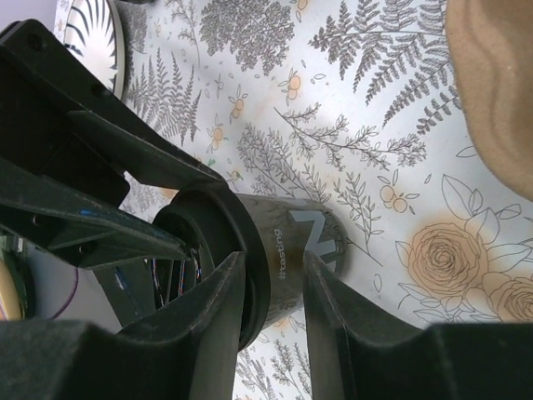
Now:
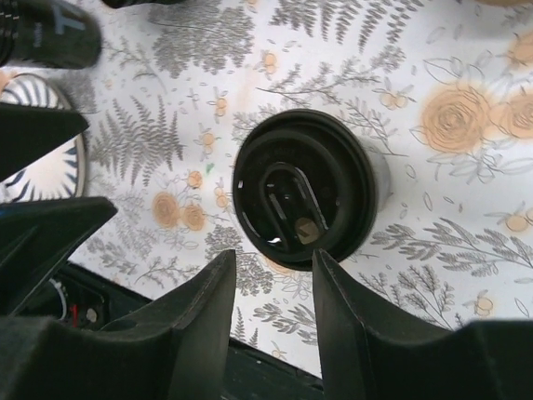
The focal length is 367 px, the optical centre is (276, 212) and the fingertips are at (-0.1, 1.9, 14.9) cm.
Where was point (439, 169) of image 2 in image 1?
[406, 299]
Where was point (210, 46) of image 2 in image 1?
[249, 37]
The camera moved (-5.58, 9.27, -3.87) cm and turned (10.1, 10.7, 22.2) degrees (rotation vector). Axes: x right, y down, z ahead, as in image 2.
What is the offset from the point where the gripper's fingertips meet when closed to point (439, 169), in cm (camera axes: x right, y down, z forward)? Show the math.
Match in image 1: (406, 299)
Lens distortion: small
With the camera's turn undone = (406, 299) rotated by (-10.1, -10.7, -22.2) degrees = (373, 319)
Disparity in y = 319 - 169 = 150 px
Pixels from centre = 319 - 212 = 107 px
Depth = (focal length * move down - pixels from centre * move ahead) / disparity = (367 * 9.27 - 107 * (-3.87)) / 150 = (3402.09 - (-414.09)) / 150 = 3816.18 / 150 = 25.4 cm
Right of the camera = (x - centre x) * depth / focal length = (439 - 276) * 25.4 / 367 = 11.3 cm
Down from the camera = (y - centre y) * depth / focal length = (169 - 212) * 25.4 / 367 = -3.0 cm
Offset = (right, down, depth) - fingertips = (11.3, -3.0, 25.4) - (-0.1, 1.9, 14.9) = (11.4, -4.9, 10.5) cm
If I closed now, would that point be between the fingertips? no
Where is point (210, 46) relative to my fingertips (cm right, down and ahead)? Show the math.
Match in image 1: (249, 37)
Lens distortion: small
With the camera's turn undone = (249, 37) rotated by (-10.1, -10.7, -22.2) degrees = (132, 139)
Disparity in y = 139 - 46 = 93 px
Pixels from centre = 139 - 212 = -73 px
Depth = (focal length * move down - pixels from centre * move ahead) / disparity = (367 * 9.27 - (-73) * (-3.87)) / 93 = (3402.09 - 282.51) / 93 = 3119.58 / 93 = 33.5 cm
Right of the camera ≈ -6.1 cm
Down from the camera ≈ -15.3 cm
Offset = (right, down, depth) - fingertips = (-6.1, -15.3, 33.5) - (-0.1, 1.9, 14.9) = (-6.0, -17.2, 18.6) cm
If I closed now, would that point be between the fingertips? no
